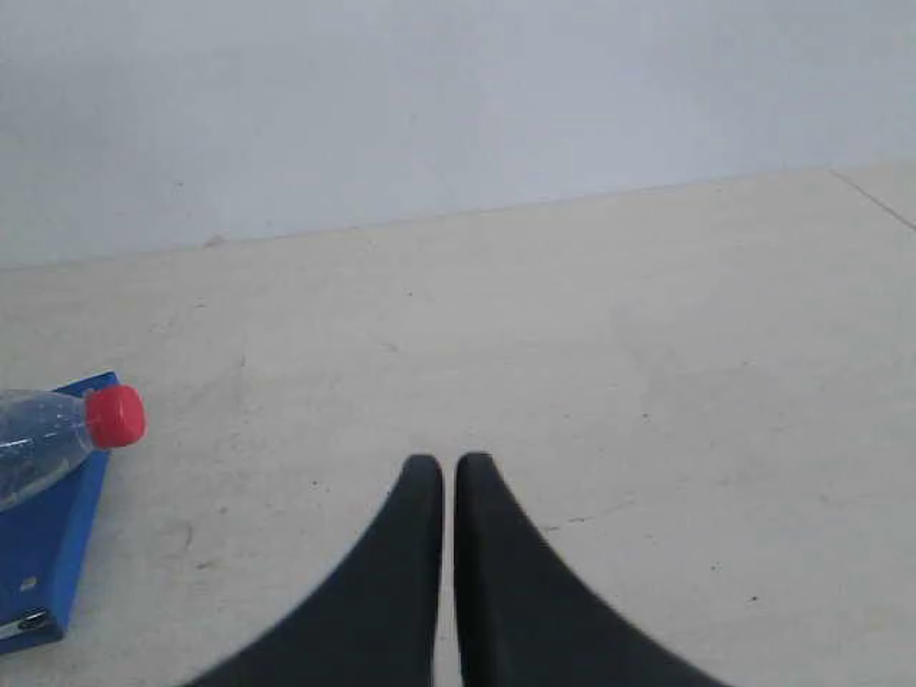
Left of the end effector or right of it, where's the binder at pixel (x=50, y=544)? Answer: Confirmed: left.
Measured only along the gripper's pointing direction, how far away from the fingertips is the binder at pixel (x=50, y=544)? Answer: 18.7 cm ahead.
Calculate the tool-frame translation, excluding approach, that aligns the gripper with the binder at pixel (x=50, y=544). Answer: Move 19.5 cm to the left and 15.4 cm down.
